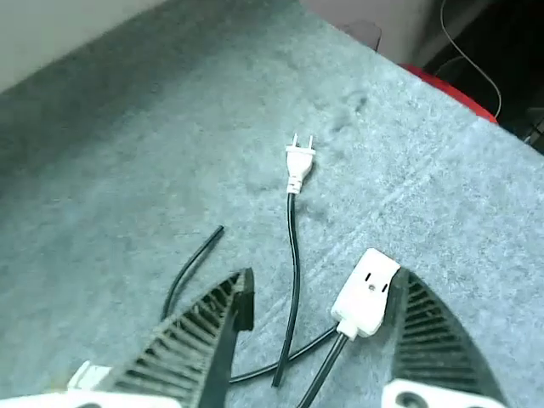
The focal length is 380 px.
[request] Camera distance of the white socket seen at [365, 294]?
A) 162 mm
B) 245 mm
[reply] B
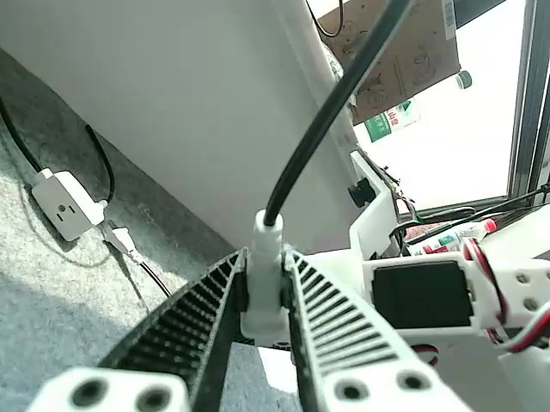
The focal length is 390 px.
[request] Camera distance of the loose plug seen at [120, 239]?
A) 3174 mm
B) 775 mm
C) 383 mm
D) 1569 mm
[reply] C
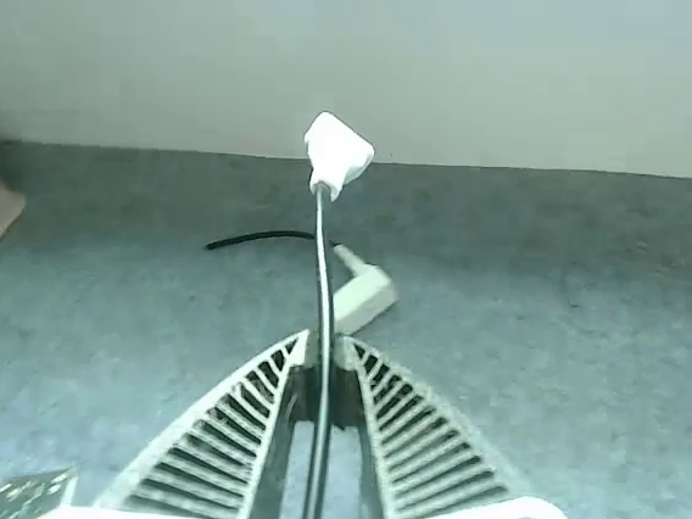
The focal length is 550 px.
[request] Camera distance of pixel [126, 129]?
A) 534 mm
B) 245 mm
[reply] A
